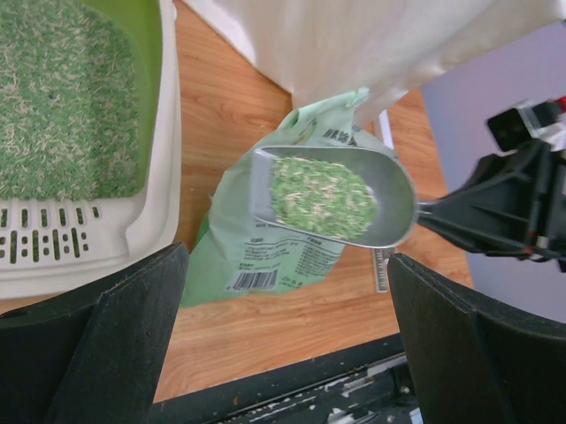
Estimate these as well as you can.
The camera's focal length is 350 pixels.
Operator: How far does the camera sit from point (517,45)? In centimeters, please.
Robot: 78.9 centimeters
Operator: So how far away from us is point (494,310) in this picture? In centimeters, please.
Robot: 8.5 centimeters
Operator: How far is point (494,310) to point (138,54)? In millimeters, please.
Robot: 478 millimeters
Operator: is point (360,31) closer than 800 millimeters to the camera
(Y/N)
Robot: Y
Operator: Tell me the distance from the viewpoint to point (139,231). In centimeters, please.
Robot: 29.3 centimeters
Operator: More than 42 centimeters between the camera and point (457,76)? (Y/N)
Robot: Y
